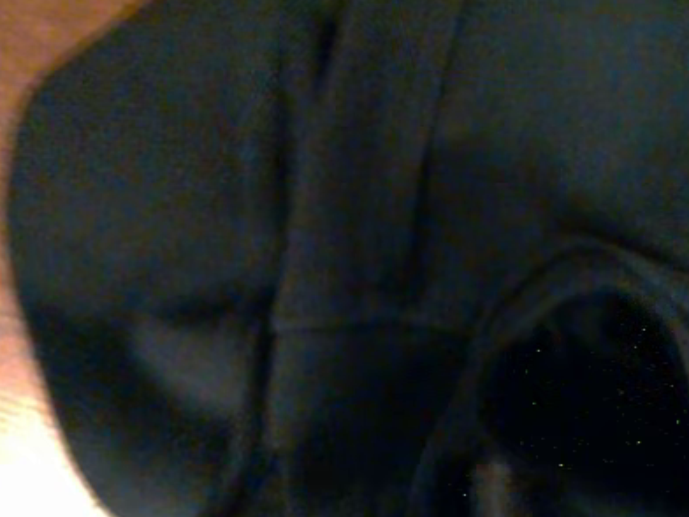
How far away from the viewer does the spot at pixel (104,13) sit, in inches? 6.0 inches.
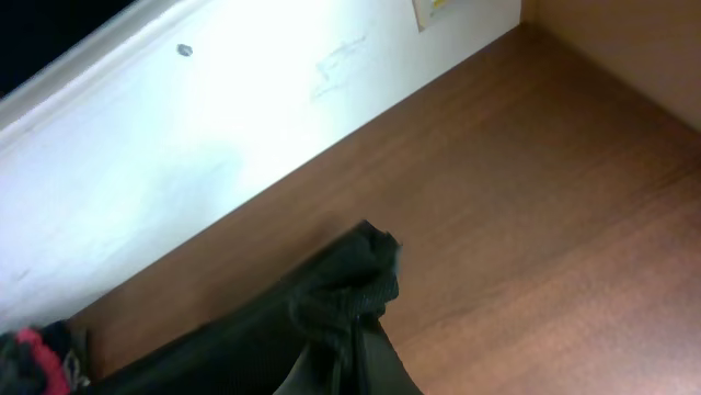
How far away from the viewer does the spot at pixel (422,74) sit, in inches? 28.4 inches.
